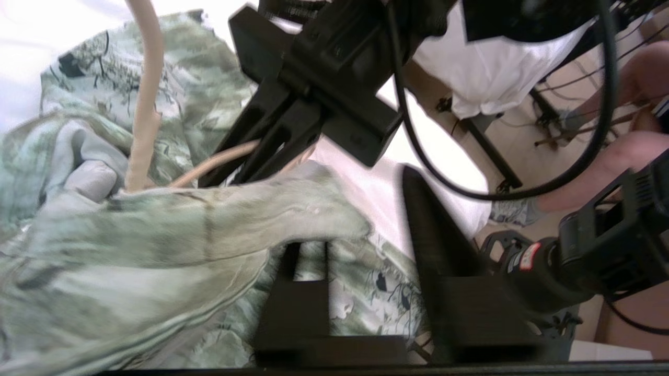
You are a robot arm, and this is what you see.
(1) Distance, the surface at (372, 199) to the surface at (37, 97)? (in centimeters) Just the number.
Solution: 37.0
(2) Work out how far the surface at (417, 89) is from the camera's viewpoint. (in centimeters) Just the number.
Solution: 122.4
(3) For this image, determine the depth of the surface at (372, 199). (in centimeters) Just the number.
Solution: 43.7
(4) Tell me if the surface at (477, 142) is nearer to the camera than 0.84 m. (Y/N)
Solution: N
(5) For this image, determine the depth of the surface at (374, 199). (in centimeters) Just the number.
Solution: 43.8
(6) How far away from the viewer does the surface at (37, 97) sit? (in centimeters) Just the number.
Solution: 32.6
